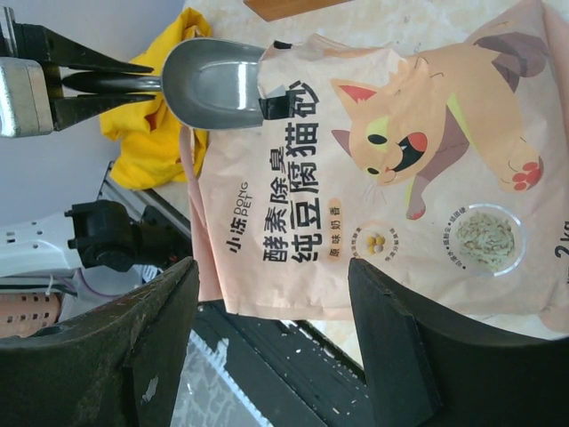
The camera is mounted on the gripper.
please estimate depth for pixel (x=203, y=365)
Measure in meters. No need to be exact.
Around 0.48 meters
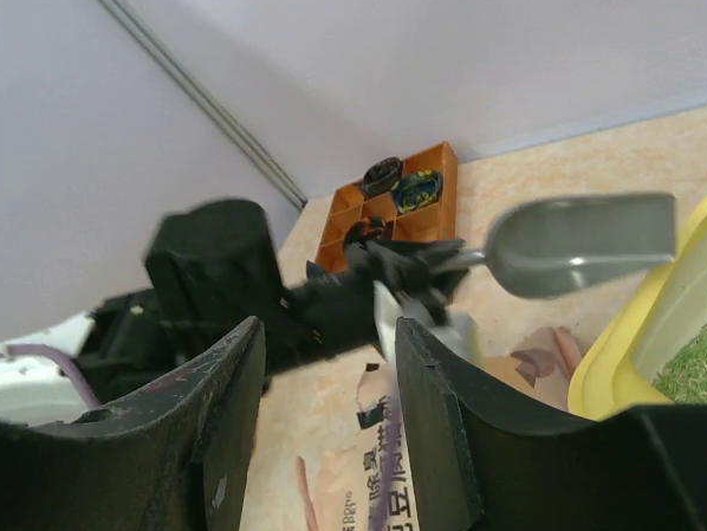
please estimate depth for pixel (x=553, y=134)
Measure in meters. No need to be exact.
Around 0.76 meters
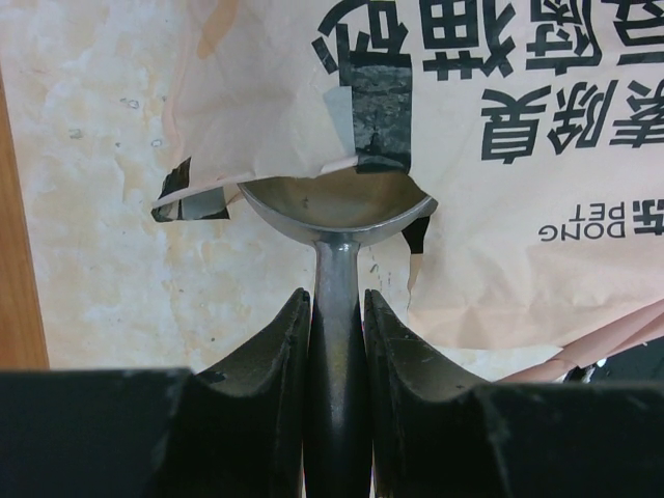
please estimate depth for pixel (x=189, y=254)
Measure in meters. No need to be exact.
Around 0.25 meters
